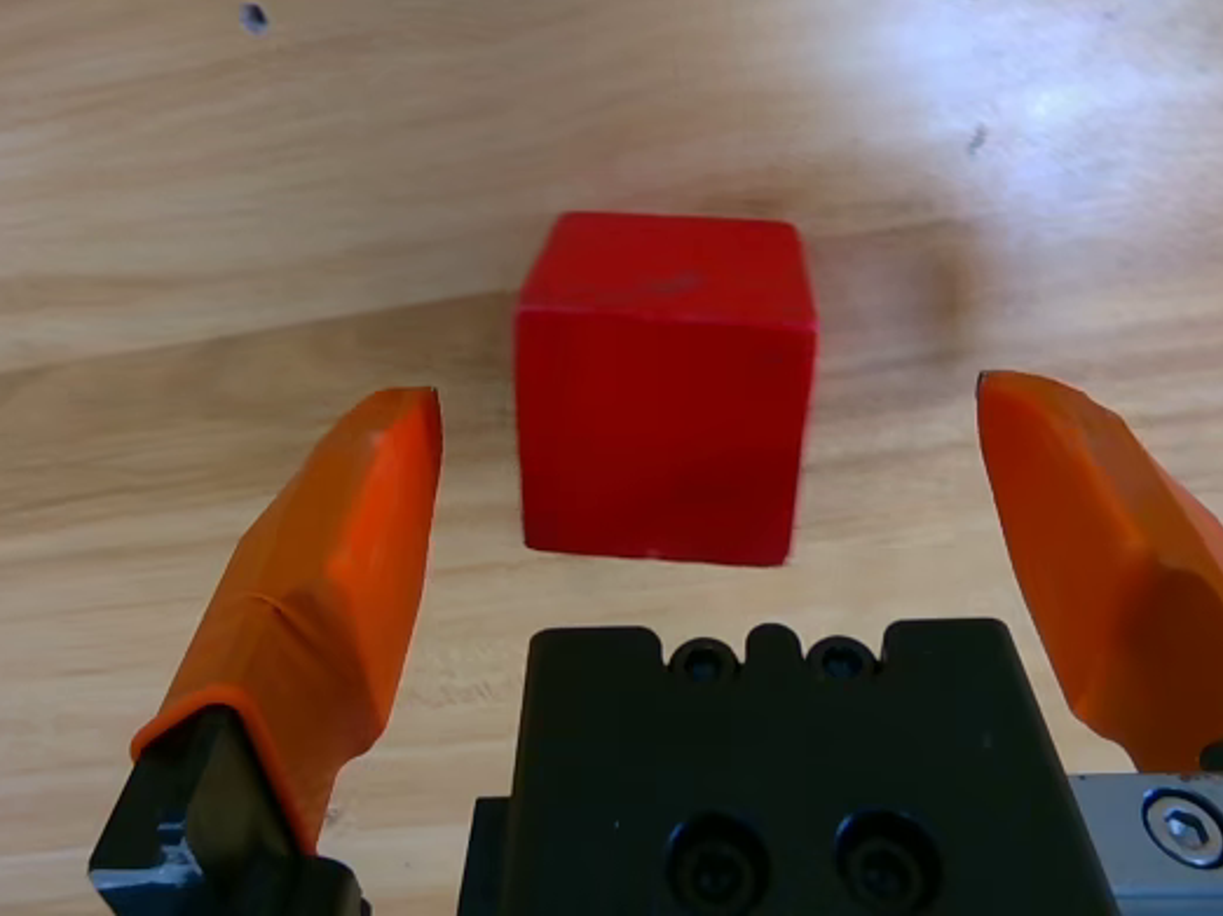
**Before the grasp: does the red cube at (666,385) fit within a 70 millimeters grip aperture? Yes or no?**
yes

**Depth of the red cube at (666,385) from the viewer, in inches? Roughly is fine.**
approximately 5 inches

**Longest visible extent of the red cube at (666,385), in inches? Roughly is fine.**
approximately 2 inches

